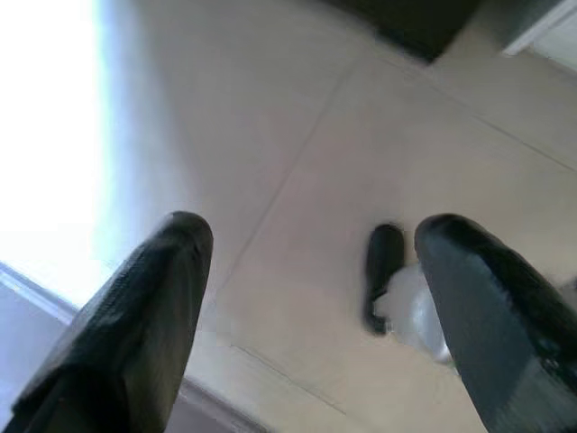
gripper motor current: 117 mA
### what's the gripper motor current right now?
117 mA

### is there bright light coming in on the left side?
yes, there is

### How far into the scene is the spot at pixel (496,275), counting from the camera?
Its depth is about 0.067 metres.

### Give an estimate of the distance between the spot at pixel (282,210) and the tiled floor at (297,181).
About 0.058 metres apart.

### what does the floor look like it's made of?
it looks like ceramic or stone tiles.

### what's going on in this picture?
a gripper with two dark fingers is held over a pale tiled floor, with a blurry black and white shape near the right finger.

